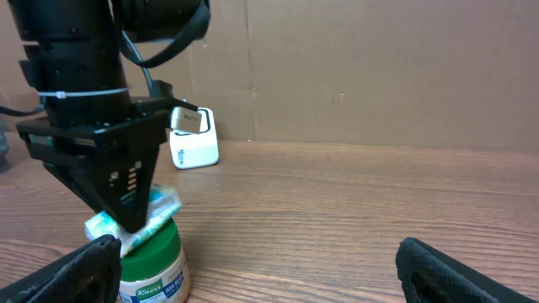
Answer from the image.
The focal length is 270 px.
Q1. Quick one: fingertip distance to the jar, in cm? No need to be exact.
A1. 19 centimeters

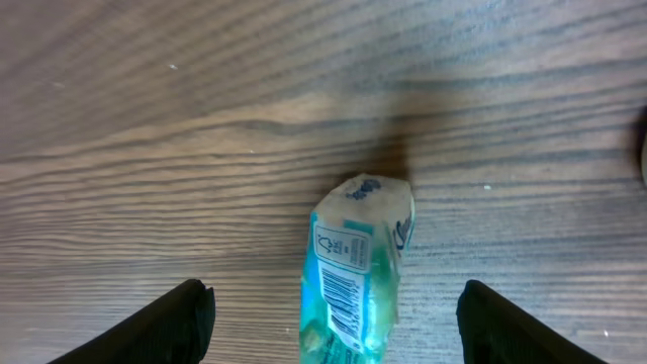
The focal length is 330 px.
Q2. Quick one: fingertip distance to the teal packet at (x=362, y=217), in cm? No need to be exact.
A2. 3 centimeters

